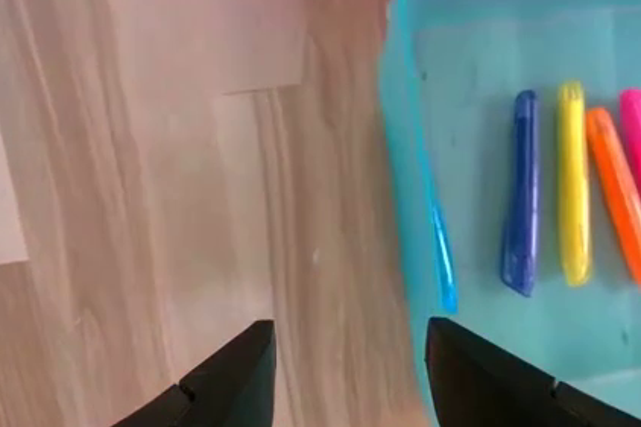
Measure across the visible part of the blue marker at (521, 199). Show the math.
Real span ≈ 8.5 cm
Endpoints: (516, 290), (529, 91)
Span in the image = √((529 - 516)² + (290 - 91)²) = 199 px
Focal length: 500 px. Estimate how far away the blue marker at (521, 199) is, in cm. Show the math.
Distance = focal length × real span / span in the image = 500 × 8.5 / 199 = 21.4 cm
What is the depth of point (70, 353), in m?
0.214
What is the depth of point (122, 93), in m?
0.202
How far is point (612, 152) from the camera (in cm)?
20.9
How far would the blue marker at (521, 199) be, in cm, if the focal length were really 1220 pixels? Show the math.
Distance = focal length × real span / span in the image = 1220 × 8.5 / 199 = 52.1 cm
